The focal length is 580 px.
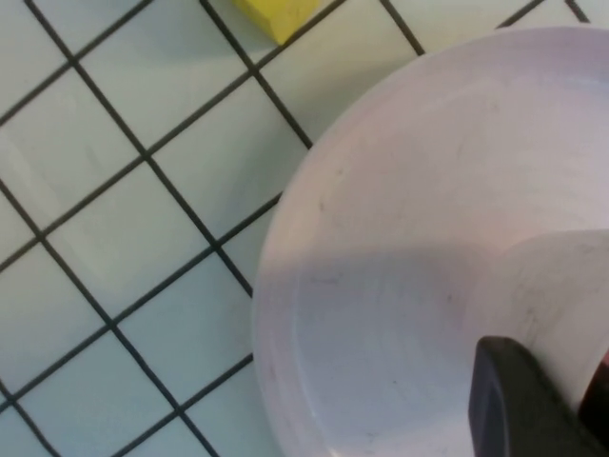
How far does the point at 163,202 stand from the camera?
235 millimetres

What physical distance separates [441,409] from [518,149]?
3.93 inches

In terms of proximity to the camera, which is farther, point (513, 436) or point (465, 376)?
point (465, 376)

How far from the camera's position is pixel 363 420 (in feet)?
0.72

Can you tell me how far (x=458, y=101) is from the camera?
0.21 m

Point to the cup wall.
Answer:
(561, 306)

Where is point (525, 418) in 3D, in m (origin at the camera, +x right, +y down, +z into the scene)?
(0.032, 0.027, 0.085)

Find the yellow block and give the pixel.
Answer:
(277, 15)

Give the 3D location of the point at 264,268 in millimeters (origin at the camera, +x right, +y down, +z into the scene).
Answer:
(-16, 13, 214)

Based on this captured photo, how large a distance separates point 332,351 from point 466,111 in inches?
3.98

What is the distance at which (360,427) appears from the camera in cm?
22.0

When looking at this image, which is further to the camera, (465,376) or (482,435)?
(465,376)

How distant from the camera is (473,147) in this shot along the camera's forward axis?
0.689 ft

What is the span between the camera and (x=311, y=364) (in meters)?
0.22

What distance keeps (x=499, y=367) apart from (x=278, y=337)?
124 mm

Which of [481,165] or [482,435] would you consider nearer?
[482,435]

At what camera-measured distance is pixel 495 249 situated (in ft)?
0.68

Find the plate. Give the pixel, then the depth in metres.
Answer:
[381, 285], 0.215 metres

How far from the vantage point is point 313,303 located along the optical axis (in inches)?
8.50

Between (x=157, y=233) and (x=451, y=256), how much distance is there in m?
0.12
